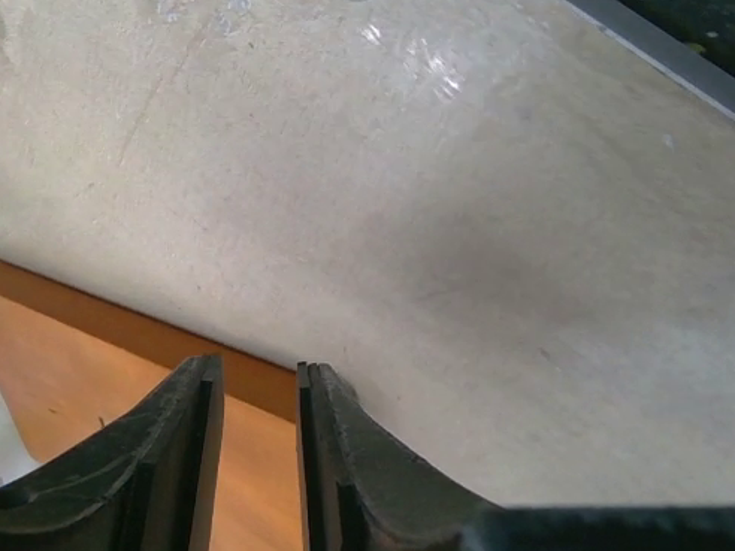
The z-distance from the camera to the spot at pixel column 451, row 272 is 151mm.
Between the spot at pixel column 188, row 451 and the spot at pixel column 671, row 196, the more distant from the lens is the spot at pixel column 671, row 196.
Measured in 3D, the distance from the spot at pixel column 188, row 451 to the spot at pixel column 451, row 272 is 77mm.
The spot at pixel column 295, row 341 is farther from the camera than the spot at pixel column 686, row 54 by 86mm.
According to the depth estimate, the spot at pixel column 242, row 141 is 165mm from the camera.
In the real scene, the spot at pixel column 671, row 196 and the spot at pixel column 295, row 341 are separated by 112mm, point to point.
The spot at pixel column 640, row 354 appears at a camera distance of 136mm.
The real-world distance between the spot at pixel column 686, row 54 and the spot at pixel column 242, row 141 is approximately 101mm.
